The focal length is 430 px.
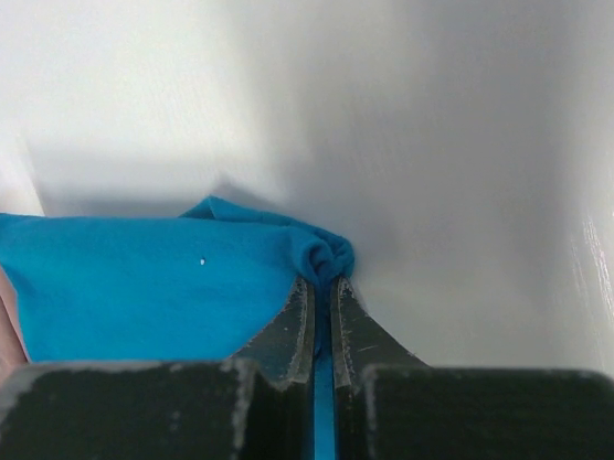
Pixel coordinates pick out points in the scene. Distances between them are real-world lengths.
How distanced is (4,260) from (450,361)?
9.64 inches

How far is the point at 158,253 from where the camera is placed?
19.1cm

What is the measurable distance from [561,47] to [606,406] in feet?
0.353

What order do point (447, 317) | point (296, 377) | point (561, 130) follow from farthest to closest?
1. point (447, 317)
2. point (561, 130)
3. point (296, 377)

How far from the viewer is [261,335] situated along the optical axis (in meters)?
0.092

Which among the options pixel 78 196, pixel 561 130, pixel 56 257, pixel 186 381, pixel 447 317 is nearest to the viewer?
pixel 186 381

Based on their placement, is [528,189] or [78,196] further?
[78,196]

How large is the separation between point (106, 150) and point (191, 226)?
0.094 m

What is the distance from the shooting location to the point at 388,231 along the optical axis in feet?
0.502

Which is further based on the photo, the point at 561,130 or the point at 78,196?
the point at 78,196

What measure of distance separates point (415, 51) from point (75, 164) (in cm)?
21.9

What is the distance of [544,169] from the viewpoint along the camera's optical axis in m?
0.119

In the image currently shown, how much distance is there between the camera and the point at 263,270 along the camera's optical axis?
0.169m

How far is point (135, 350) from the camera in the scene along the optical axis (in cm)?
23.4

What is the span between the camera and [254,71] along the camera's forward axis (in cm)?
16.5

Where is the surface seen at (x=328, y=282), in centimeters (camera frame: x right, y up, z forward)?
(0.7, -1.6, 13.5)

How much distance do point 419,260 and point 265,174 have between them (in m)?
0.070

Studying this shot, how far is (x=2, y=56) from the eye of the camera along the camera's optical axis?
28.1 cm

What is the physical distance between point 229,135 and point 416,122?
3.23 inches

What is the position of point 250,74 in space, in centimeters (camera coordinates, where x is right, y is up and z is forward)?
(-2.1, 6.0, 16.7)

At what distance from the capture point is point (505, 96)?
119 mm

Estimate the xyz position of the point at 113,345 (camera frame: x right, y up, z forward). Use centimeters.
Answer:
(-10.7, -6.4, 24.3)

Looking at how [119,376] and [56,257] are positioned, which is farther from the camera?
[56,257]
